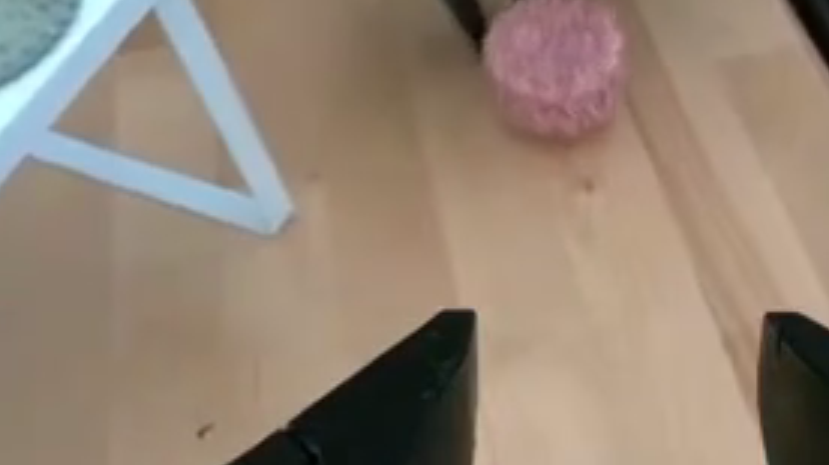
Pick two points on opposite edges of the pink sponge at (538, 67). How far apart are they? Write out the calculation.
Real span ~ 5.9 cm
Edge pixels: (488, 67), (623, 67)
Apparent span = 623 - 488 = 135 px
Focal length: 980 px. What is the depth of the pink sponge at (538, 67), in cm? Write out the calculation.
Depth = focal length * real span / apparent span = 980 * 5.9 / 135 = 42.8 cm
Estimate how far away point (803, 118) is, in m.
0.44
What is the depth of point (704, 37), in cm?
47.2
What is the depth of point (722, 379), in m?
0.37
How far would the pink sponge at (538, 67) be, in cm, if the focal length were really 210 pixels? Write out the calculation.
Depth = focal length * real span / apparent span = 210 * 5.9 / 135 = 9.2 cm
